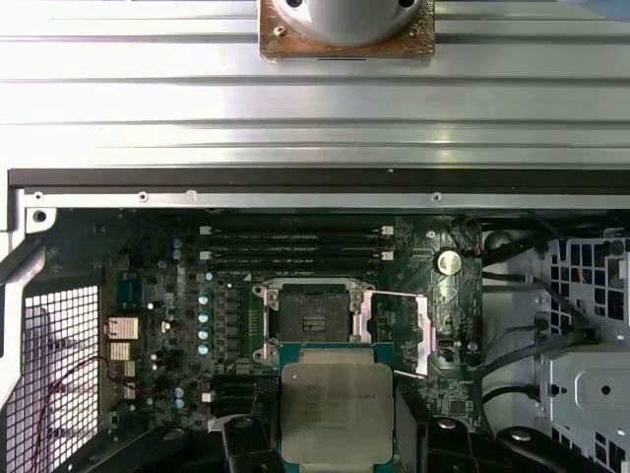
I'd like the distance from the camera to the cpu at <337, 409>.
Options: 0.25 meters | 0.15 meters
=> 0.15 meters
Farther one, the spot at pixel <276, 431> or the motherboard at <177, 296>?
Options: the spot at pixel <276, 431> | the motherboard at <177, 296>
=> the motherboard at <177, 296>
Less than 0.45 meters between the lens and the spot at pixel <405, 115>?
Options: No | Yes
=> Yes
